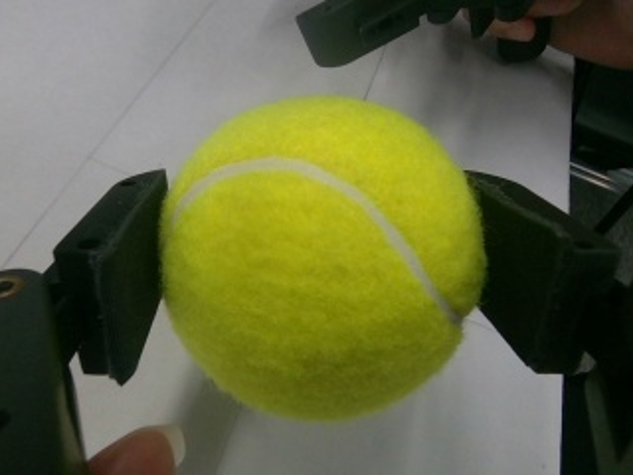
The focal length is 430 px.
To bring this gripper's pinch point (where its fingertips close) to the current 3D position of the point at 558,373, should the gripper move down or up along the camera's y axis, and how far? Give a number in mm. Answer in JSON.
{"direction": "down", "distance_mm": 32}

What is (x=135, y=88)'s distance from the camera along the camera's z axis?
186 millimetres

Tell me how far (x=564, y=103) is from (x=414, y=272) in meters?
0.22

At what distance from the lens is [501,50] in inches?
9.64

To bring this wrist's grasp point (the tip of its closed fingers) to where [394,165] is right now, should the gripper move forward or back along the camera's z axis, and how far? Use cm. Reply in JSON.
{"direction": "back", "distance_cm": 2.6}

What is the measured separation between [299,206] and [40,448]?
5.1cm

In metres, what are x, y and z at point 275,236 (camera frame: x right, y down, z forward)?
(-0.007, 0.000, 0.077)

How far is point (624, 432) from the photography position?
0.07 metres

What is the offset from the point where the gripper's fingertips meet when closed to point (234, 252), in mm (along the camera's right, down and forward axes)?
(-12, 7, -29)

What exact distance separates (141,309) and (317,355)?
38 mm

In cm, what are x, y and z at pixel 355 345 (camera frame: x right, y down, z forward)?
(0.7, 2.0, 7.9)

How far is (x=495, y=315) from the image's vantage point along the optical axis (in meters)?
0.10

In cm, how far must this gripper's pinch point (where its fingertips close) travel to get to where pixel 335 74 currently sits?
13.7

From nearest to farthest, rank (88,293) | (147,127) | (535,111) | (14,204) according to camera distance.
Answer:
(88,293) → (14,204) → (147,127) → (535,111)

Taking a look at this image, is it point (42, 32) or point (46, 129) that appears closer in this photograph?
point (46, 129)

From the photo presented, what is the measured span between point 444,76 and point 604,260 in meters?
0.18

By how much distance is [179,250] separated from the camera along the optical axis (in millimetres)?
86

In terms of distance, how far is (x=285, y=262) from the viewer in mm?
77

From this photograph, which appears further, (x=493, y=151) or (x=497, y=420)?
(x=493, y=151)

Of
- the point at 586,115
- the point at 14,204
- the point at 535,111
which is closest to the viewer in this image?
the point at 14,204

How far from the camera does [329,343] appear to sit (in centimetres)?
7.9

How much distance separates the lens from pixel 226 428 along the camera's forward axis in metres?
0.13

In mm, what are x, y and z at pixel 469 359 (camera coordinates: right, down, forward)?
(57, 45, 164)

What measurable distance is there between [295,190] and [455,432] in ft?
0.38

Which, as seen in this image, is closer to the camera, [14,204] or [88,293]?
[88,293]

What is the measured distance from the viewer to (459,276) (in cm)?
8.6

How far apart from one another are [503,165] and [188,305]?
182 mm
